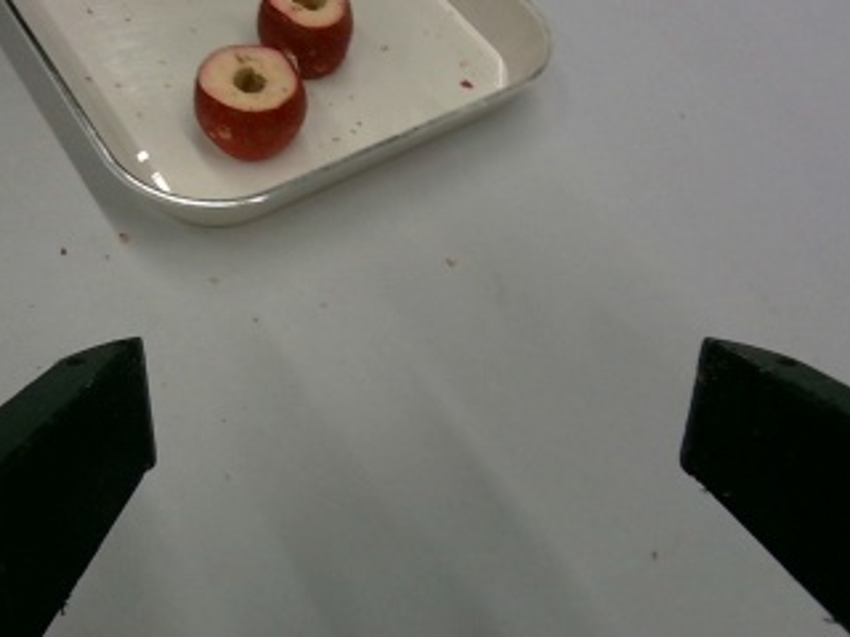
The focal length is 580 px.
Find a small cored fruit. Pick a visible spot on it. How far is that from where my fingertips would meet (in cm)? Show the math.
Where the fingertips would meet: at (408, 351), depth ≈ 11.2 cm
Small cored fruit: at (253, 102), depth ≈ 15.1 cm
Forward = object depth - fingertip depth = 15.1 - 11.2 = 3.9 cm
Right of the fingertips ≈ -3.7 cm
Down from the fingertips ≈ -6.3 cm
Distance = sqrt(forward^2 + right^2 + down^2) = sqrt(3.9^2 + (-3.7)^2 + (-6.3)^2) = 8.3 cm
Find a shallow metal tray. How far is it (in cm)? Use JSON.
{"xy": [444, 54], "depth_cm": 20.2}
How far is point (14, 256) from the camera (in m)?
0.144
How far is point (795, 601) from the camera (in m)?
0.142
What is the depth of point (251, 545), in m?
0.125
